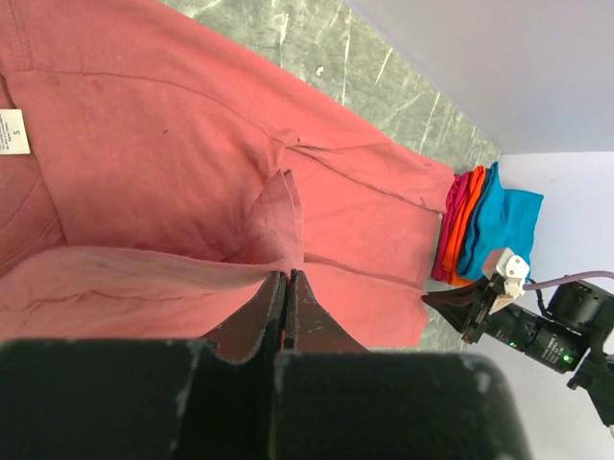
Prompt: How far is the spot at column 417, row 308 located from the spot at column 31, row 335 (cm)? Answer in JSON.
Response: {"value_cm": 53.7}

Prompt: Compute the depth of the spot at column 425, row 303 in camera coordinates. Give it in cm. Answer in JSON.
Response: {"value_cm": 61.7}

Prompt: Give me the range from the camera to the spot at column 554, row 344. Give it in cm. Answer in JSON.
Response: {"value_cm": 47.5}

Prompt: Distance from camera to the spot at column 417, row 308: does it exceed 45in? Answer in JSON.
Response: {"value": false}

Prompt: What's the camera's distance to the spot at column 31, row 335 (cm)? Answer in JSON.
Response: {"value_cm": 25.3}

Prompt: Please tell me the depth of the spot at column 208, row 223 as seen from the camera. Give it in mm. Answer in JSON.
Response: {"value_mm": 334}

